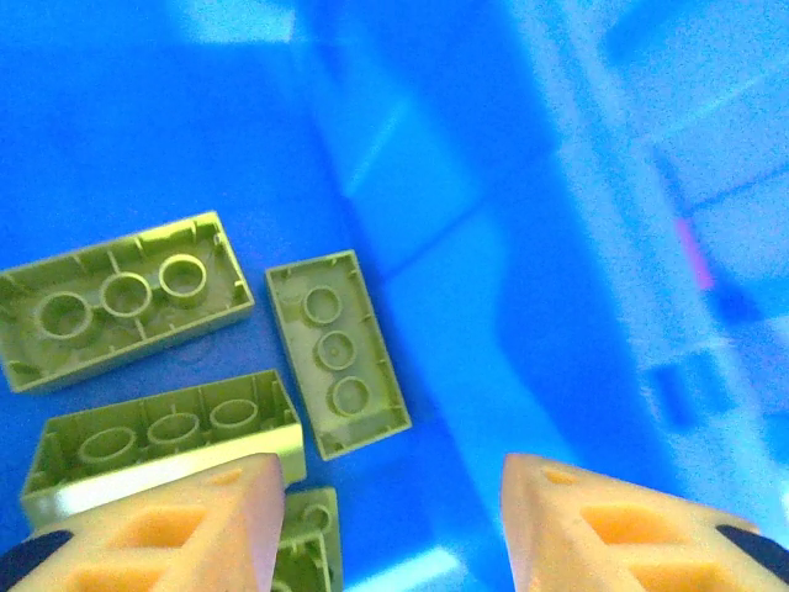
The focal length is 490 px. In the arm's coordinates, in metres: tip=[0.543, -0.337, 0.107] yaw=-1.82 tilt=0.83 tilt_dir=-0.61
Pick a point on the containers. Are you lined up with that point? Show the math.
Containers: at (493, 185)
Going straight down, the gripper lands at: (308, 469)
Error right in the image ≈ 0.020 m
Error up in the image ≈ 0.061 m
Image right, in the arm's axes = (cos(yaw), sin(yaw)) = (cos(-1.82), sin(-1.82)) = (-0.247, -0.969)
Image up, in the arm's axes = (-sin(yaw), cos(yaw)) = (0.969, -0.247)
Move = error right * image right + error up * image up = 0.020 * (-0.247, -0.969) + 0.061 * (0.969, -0.247) = (0.054, -0.034) m
Goal = tip + move = (0.543, -0.337) + (0.054, -0.034) = (0.597, -0.371) m
Length of the move = sqrt(0.054^2 + (-0.034)^2) = 0.064 m
Lined up (within 0.02 m)? 0.064 >= 0.02, so no
